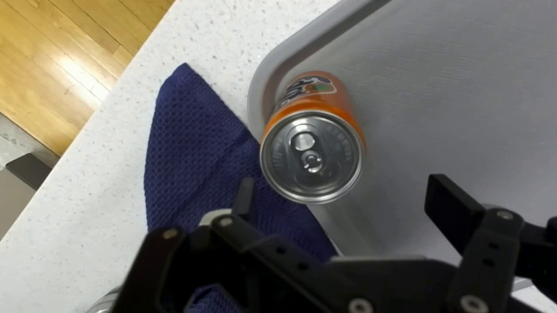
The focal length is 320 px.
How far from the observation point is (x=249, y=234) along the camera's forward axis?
107 mm

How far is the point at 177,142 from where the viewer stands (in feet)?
0.867

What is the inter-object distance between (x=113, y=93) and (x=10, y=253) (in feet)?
0.818

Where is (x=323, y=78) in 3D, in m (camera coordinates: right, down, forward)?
(0.029, -0.053, 0.215)

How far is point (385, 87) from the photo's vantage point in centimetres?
24.3

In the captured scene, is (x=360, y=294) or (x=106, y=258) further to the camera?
(x=106, y=258)

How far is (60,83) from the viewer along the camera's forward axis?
1167mm

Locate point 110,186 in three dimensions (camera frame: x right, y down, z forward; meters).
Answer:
(-0.166, 0.029, 0.311)

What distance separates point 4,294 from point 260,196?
0.370m

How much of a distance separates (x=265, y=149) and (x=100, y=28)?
1162 mm

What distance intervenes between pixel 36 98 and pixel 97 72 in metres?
0.287

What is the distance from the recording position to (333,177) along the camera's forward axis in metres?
0.163

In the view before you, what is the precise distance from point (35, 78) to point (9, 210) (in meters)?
0.480

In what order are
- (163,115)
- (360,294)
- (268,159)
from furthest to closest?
1. (163,115)
2. (268,159)
3. (360,294)

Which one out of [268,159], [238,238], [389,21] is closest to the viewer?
[238,238]

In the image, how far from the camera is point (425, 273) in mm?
91

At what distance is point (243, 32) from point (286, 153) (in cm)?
12.8

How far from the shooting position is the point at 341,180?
16.2cm

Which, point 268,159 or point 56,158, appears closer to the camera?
point 268,159

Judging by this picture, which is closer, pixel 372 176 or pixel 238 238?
pixel 238 238

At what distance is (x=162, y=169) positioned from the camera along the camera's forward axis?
0.269m

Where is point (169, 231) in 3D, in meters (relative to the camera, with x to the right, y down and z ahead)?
(-0.038, 0.025, 0.108)

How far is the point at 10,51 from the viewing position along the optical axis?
1.130 m
